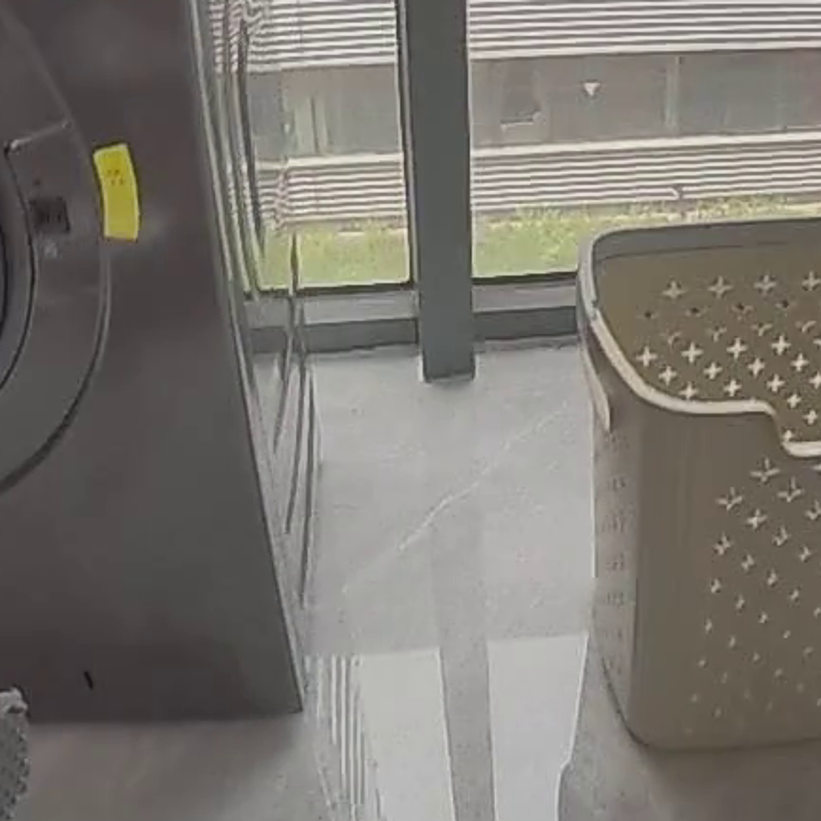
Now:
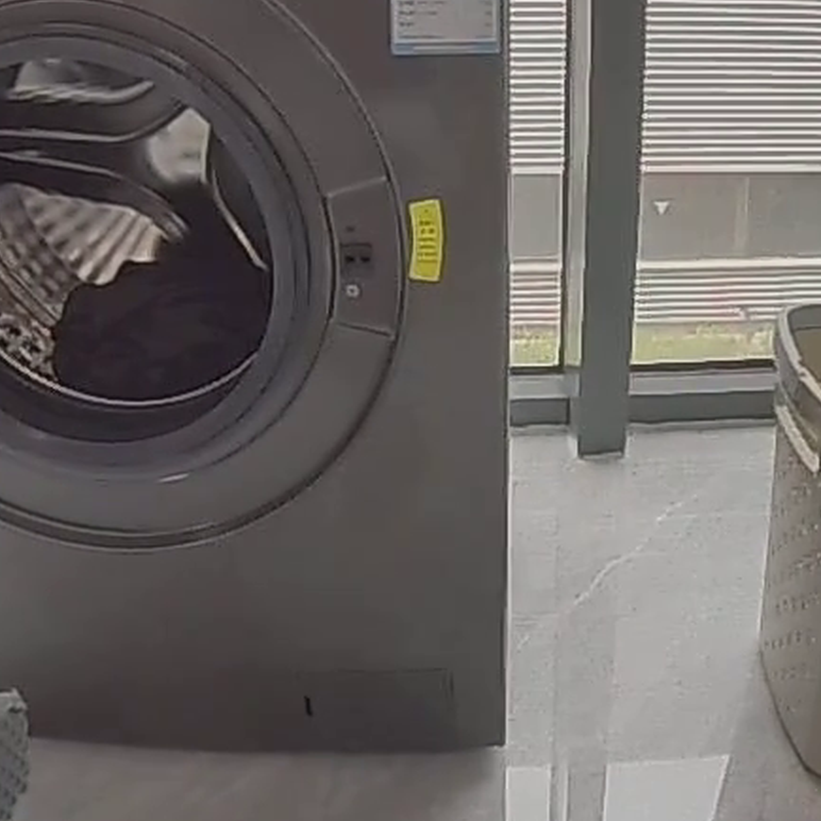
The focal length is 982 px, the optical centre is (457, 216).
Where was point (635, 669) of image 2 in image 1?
[459, 620]
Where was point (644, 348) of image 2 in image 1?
[500, 256]
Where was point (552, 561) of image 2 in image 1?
[387, 497]
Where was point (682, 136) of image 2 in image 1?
[525, 31]
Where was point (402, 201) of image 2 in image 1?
[85, 149]
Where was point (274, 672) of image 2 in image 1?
[51, 647]
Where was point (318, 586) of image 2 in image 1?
[75, 560]
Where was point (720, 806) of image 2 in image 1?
[534, 778]
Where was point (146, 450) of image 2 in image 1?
out of view
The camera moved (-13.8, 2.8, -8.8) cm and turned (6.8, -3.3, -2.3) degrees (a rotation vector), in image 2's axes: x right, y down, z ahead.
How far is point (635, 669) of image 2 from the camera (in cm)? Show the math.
Match in image 1: (459, 620)
Lens distortion: too large to triangulate
Depth by eye: about 88.2 cm
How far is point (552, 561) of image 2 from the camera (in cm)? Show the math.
Match in image 1: (387, 497)
Lens distortion: too large to triangulate
Depth by eye: about 105.0 cm
